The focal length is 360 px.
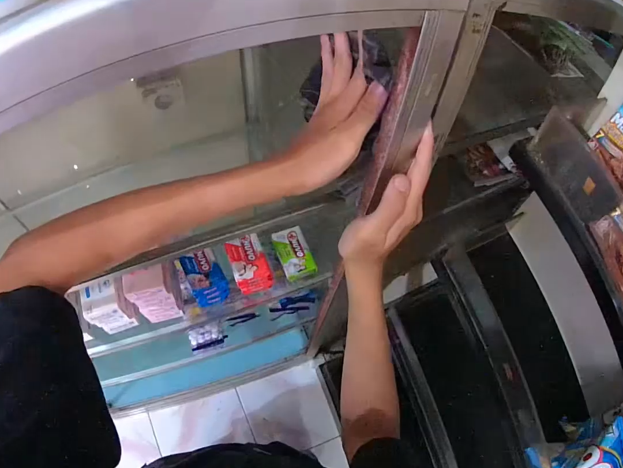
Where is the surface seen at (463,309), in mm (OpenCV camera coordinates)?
(204, 96, 430)

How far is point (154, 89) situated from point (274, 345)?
28.59 inches

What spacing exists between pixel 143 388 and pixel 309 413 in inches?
20.07

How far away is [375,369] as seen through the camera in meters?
0.375

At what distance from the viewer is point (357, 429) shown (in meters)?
0.390

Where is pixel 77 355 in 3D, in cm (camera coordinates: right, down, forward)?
(-19.5, 10.6, 24.1)

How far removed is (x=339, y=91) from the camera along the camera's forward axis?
30.0cm

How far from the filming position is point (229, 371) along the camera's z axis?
92.0 cm

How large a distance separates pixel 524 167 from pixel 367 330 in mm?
225

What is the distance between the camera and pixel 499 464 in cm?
36.0

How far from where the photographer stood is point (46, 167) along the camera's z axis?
0.576 meters

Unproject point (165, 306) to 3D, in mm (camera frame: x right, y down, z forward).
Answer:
(-201, 103, 457)

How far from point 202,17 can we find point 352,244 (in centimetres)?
23.3

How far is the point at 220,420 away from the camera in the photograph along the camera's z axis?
93.7 cm

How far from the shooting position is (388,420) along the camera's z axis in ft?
1.266

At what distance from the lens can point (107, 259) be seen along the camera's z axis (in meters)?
0.251
